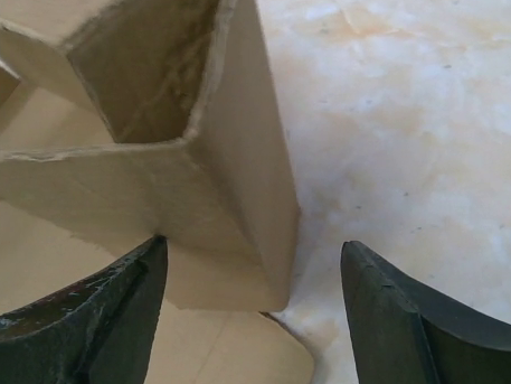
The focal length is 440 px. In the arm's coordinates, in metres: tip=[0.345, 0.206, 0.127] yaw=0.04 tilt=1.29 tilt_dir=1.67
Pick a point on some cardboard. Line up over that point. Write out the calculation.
Cardboard: at (229, 375)
Where the gripper would land: (249, 254)
Gap right in the image ≈ -0.036 m
Gap up in the image ≈ -0.036 m
Image right, in the arm's axes = (cos(yaw), sin(yaw)) = (cos(0.04), sin(0.04)) = (0.999, 0.040)
Image up, in the arm's axes = (-sin(yaw), cos(yaw)) = (-0.040, 0.999)
Move = gap right × image right + gap up × image up = -0.036 × (0.999, 0.040) + (-0.036) × (-0.040, 0.999) = (-0.035, -0.037) m
Target = tip + move = (0.345, 0.206) + (-0.035, -0.037) = (0.310, 0.169) m
Distance to move = √((-0.035)² + (-0.037)²) = 0.051 m
Lined up to begin with (within 0.02 m)? 0.051 ≥ 0.02, so no
